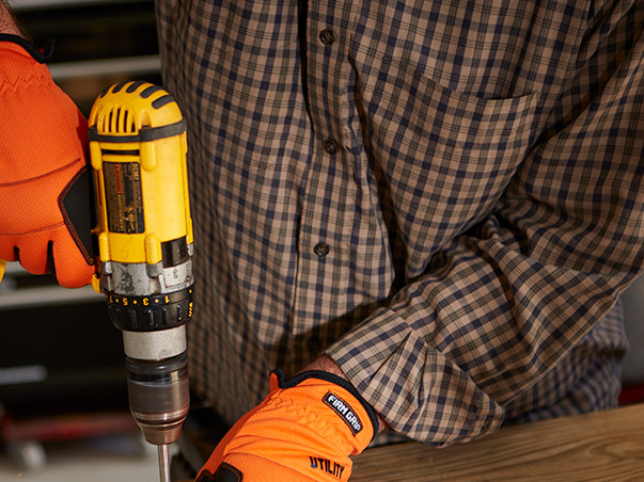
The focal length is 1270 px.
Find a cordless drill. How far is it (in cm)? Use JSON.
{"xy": [119, 230], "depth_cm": 81.9}
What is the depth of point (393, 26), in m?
0.931
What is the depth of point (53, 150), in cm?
85.4
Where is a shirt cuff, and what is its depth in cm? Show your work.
Position in the image: (412, 382)
Edge pixels: (346, 335), (487, 433)
Span in the image = sqrt((487 - 346)^2 + (433 - 335)^2) = 172 px
Actual span: about 12.5 cm
Distance = focal length * actual span / span in the image = 1270 * 12.5 / 172 = 92.3 cm
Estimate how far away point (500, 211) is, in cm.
98.9
